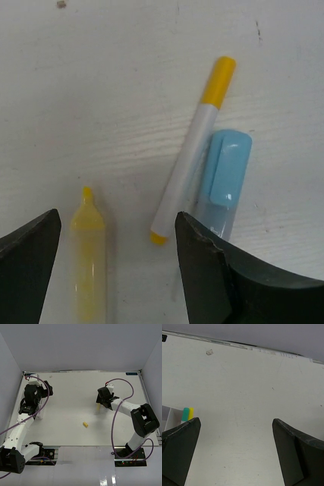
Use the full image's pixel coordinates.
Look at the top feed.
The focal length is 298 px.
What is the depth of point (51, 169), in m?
0.200
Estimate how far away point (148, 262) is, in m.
0.198
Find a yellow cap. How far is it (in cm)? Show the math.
Position in the image: (218, 82)
Edges: (210, 103), (227, 57)
Apparent size = √((227 - 210)² + (103 - 57)²) = 49 px
True size ≈ 2.9 cm
Distance = focal length × true size / apparent size = 298 × 2.9 / 49 = 17.6 cm
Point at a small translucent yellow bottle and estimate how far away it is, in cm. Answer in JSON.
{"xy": [89, 265], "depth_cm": 19.0}
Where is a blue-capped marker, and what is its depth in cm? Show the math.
Position in the image: (224, 178)
Edges: (201, 178), (241, 187)
Apparent size = √((241 - 201)² + (187 - 178)²) = 41 px
True size ≈ 2.4 cm
Distance = focal length × true size / apparent size = 298 × 2.4 / 41 = 17.4 cm
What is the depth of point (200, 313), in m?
0.102
